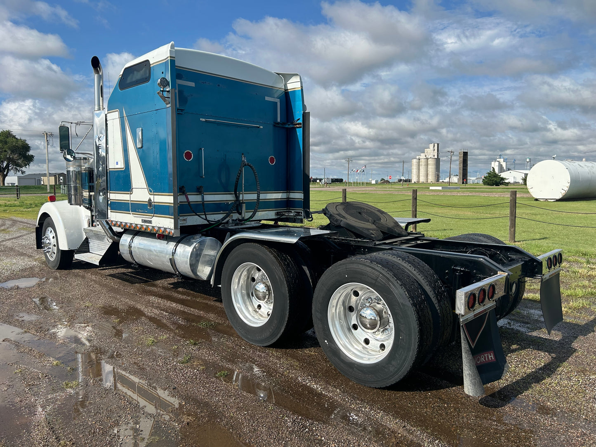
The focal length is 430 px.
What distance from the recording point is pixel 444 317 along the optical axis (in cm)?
347

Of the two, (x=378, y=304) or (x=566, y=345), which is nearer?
(x=378, y=304)

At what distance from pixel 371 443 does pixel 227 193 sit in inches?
168

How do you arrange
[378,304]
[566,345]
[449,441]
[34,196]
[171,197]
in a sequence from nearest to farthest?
[449,441] < [378,304] < [566,345] < [171,197] < [34,196]

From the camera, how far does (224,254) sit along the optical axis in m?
5.26

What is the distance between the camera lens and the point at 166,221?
5.87 m

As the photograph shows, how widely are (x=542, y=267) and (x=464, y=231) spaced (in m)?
9.79

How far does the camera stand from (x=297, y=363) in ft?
13.7

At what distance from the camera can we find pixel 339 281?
3848mm

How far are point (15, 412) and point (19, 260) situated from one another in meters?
7.37

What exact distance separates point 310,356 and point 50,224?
22.6 feet

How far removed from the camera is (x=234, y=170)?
6406mm

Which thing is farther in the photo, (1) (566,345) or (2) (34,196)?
(2) (34,196)

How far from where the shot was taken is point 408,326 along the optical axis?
3.31 metres

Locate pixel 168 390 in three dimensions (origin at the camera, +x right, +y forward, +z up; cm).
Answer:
(-108, 362, -140)

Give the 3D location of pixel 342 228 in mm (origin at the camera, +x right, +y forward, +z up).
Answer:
(557, 5398, -64)

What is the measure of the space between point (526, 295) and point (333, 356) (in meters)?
4.15

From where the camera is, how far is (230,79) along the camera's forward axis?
20.6 ft

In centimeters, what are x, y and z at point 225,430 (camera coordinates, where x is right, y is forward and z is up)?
(-51, 304, -146)

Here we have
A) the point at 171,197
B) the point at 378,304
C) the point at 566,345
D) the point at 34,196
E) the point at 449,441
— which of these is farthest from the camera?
the point at 34,196

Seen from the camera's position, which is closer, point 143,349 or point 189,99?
point 143,349

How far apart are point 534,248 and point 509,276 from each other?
7.08m

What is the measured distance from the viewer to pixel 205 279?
5.80 metres
